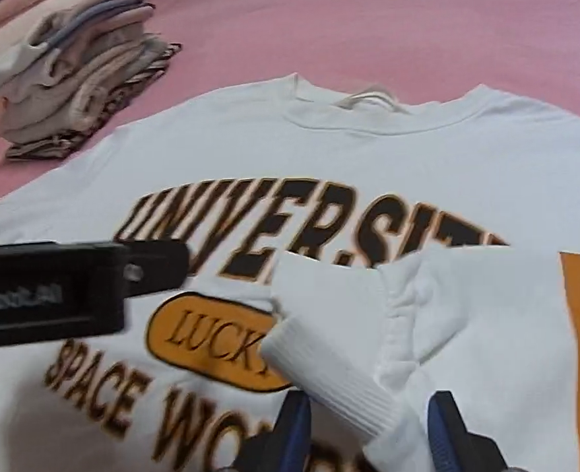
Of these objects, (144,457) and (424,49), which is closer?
(144,457)

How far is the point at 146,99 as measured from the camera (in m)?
0.510

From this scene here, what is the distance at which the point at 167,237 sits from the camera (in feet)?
0.837

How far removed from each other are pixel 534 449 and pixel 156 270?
0.150 m

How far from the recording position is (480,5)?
499 mm

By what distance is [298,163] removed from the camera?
0.885 ft

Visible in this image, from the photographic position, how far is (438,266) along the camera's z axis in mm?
180

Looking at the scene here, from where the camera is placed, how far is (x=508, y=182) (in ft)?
0.689

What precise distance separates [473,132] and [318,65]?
8.54 inches

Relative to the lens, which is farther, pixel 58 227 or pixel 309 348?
pixel 58 227

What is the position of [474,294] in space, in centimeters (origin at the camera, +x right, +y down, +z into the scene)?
(8.1, 2.5, 16.6)

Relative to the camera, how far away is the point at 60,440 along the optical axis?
0.175m

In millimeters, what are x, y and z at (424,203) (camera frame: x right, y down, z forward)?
(73, -19, 214)

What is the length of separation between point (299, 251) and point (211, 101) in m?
0.228

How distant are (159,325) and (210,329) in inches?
1.33

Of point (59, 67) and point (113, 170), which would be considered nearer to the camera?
point (113, 170)

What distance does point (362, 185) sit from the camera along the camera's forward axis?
0.238 m

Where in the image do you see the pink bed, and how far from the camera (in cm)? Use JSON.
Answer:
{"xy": [499, 28], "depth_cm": 41.0}
